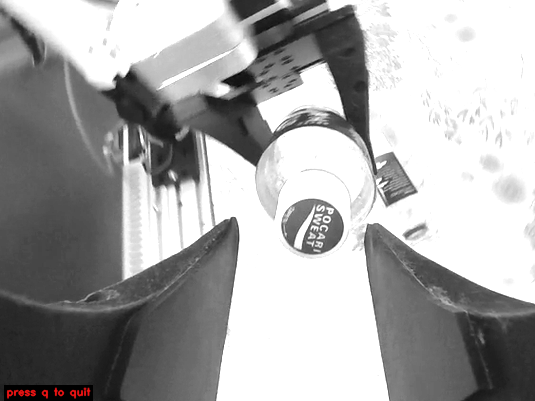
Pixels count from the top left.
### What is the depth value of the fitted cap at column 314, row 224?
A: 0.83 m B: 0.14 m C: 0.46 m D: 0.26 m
B

